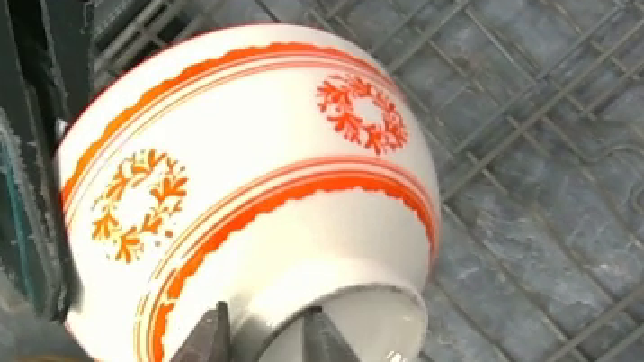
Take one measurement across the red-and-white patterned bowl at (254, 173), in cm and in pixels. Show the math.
Actual span ≈ 9.0 cm
Edges: (71, 240), (439, 218)
Span in the image = √((439 - 71)² + (240 - 218)²) = 369 px
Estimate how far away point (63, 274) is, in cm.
16.2
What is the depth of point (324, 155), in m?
0.154
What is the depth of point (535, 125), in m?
0.383
